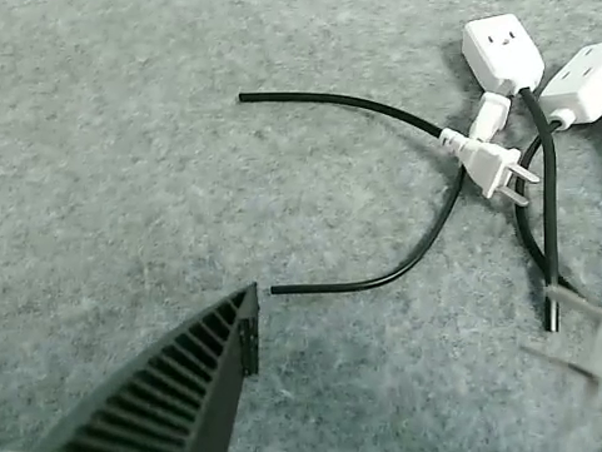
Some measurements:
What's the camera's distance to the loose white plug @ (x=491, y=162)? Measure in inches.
around 9.8 in
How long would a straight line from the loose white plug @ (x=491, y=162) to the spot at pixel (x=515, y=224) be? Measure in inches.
around 1.1 in
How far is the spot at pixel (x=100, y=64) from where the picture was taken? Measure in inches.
around 13.2 in
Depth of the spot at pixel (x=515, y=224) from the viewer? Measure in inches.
around 9.7 in
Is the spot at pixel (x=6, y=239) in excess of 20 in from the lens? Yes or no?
no
